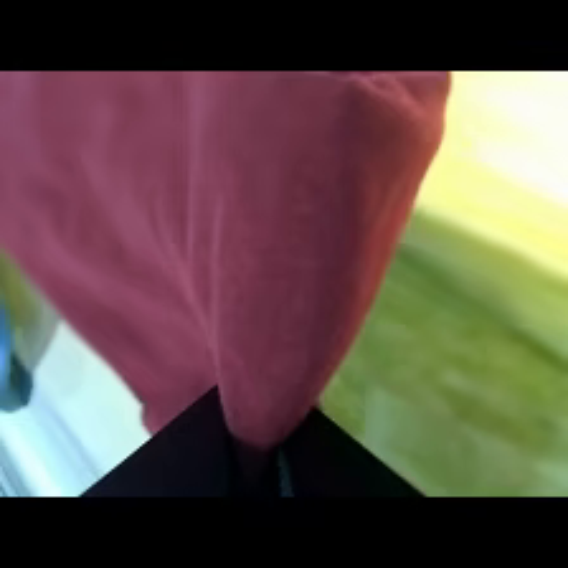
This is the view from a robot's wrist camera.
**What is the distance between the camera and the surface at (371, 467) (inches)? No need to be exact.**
Roughly 5 in

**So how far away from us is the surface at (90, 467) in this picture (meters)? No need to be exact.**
Roughly 0.50 m

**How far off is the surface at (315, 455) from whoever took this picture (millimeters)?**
Roughly 137 mm

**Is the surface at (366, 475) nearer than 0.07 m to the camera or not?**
No

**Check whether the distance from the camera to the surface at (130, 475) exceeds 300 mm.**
No

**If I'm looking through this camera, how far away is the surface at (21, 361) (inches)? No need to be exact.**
Roughly 24 in

